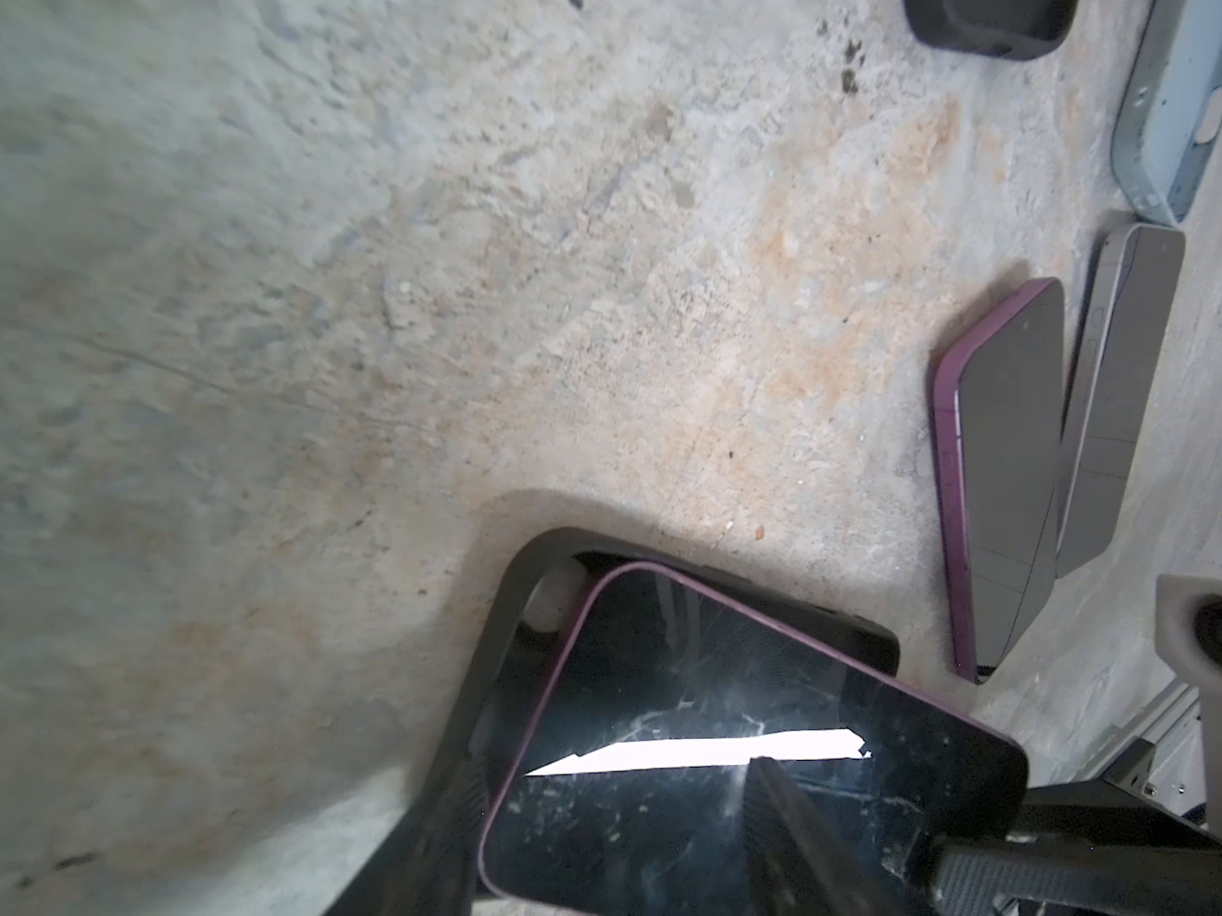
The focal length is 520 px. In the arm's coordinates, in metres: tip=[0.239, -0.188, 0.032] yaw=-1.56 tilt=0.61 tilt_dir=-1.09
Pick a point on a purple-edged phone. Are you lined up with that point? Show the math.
Purple-edged phone: at (998, 378)
Spot straight below the gripper: (581, 744)
Offset right in the picture ≈ 0.159 m
Offset up in the picture ≈ 0.064 m
Picture right, in the arm's axes = (cos(yaw), sin(yaw)) = (cos(-1.56), sin(-1.56)) = (0.011, -1.000)
Picture up, in the arm's axes = (-sin(yaw), cos(yaw)) = (1.000, 0.011)
Move = offset right · picture right + offset up · picture up = 0.159 · (0.011, -1.000) + 0.064 · (1.000, 0.011) = (0.066, -0.158) m
New position = tip + move = (0.239, -0.188) + (0.066, -0.158) = (0.305, -0.346) m
Length of the move = √(0.066² + (-0.158)²) = 0.171 m
Lined up (within 0.02 m)? 0.171 ≥ 0.02, so no
